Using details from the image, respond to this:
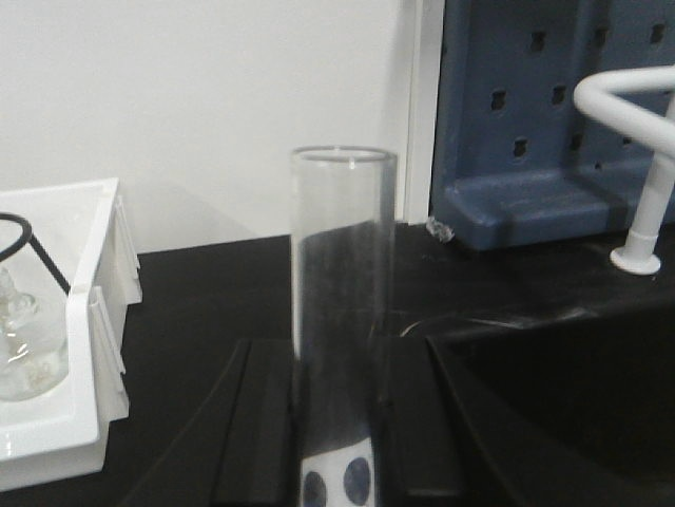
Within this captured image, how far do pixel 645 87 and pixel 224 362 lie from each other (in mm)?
400

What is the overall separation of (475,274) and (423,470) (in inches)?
17.98

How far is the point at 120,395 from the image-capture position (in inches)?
13.96

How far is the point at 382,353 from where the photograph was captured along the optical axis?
0.098m

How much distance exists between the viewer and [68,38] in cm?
45.2

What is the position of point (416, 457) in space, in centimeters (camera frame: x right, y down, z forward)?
(1.2, 3.3, 7.9)

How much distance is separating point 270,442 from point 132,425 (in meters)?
0.325

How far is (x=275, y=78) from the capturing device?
509mm

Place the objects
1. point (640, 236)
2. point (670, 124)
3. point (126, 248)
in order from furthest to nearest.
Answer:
point (640, 236) → point (126, 248) → point (670, 124)

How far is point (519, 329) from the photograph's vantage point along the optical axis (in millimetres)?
448

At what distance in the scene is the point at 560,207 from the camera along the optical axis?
53.4 centimetres

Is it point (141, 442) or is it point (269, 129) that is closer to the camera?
point (141, 442)

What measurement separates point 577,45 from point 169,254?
0.476 meters

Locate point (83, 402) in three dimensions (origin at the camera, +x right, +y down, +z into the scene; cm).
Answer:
(-13.9, 9.1, 29.1)

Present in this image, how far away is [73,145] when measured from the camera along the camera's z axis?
1.625 ft

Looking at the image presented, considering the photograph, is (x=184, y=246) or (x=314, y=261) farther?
(x=184, y=246)

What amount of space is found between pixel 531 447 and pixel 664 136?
12.06 inches

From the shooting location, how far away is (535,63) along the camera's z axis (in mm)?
534

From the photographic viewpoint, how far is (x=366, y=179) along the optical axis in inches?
3.51

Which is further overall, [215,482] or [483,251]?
[483,251]

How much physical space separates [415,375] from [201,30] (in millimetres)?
452

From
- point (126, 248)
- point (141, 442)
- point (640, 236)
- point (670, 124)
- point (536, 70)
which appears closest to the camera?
point (670, 124)

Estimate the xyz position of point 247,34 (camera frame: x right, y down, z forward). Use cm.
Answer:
(-8.1, -18.7, 48.3)
